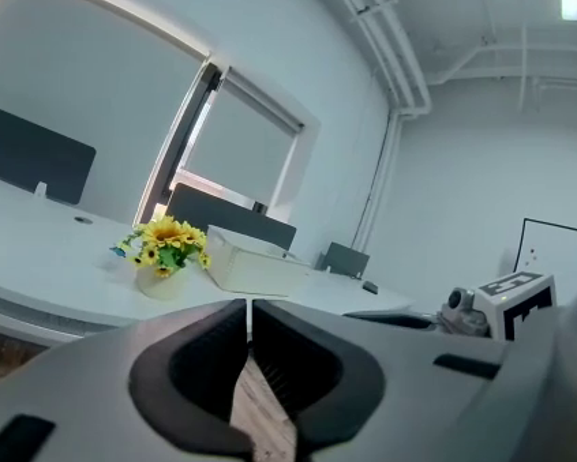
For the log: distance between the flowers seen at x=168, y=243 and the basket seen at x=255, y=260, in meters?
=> 0.299m
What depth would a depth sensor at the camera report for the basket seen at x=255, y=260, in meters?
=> 0.617m
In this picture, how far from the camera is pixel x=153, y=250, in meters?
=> 0.332m
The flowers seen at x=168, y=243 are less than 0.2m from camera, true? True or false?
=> False
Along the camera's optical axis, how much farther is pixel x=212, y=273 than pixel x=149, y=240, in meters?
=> 0.287m
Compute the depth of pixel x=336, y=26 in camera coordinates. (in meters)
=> 1.243m
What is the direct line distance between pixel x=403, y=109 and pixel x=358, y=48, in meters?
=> 0.886m
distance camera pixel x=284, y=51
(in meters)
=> 0.991m
